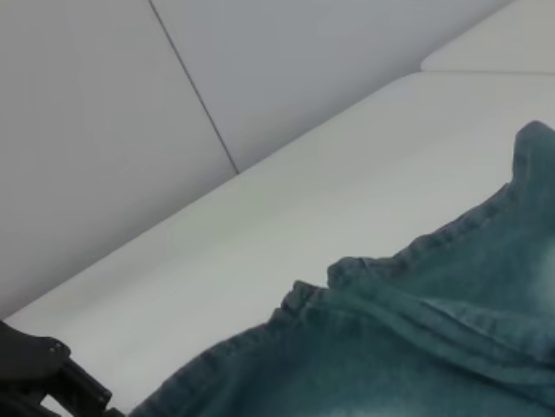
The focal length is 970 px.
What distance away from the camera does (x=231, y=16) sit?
2.970 ft

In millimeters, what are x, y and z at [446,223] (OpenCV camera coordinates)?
(107, 10, 625)

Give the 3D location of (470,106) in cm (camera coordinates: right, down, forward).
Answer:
(15.4, -8.1, 79.2)

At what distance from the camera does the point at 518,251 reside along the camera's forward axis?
21.25 inches

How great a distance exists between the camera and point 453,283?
1.779ft

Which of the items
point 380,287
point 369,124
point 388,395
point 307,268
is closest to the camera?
point 388,395

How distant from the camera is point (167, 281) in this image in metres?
0.748

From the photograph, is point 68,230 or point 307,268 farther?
point 68,230

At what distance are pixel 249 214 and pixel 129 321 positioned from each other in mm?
148

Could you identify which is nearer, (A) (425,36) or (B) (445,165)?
(B) (445,165)

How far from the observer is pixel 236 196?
856 millimetres

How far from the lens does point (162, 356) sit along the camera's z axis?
2.082ft

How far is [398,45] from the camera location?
0.973m

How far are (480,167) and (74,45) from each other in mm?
383

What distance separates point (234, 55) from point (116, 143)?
139 millimetres

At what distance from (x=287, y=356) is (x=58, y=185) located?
15.96 inches

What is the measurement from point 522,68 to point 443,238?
278 millimetres

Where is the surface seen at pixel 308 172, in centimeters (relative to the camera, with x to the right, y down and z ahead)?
(2.6, -3.1, 82.6)

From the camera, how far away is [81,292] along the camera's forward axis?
81.5cm

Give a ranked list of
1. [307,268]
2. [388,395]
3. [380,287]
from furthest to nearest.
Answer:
[307,268], [380,287], [388,395]

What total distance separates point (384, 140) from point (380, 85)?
0.575 ft

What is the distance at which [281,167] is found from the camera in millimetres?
873
